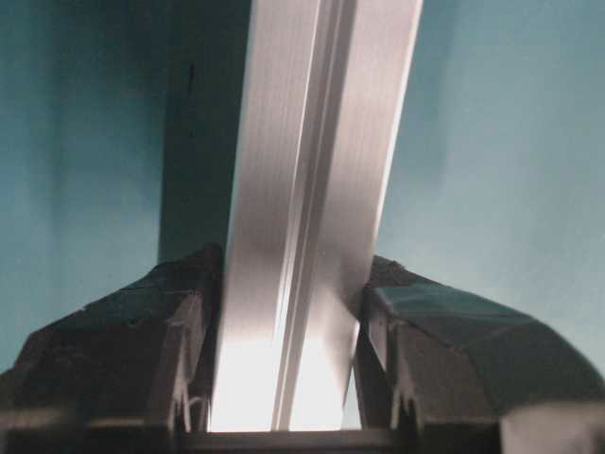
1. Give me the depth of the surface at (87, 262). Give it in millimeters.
180mm
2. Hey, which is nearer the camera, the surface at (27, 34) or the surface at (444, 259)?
The surface at (27, 34)
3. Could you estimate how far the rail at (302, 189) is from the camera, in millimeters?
118mm
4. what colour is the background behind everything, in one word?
teal
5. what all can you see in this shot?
a silvery metal bar with a dark groove, black gripper fingers on either side of it, and a plain blue-green background.
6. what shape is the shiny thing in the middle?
long, straight bar with a groove
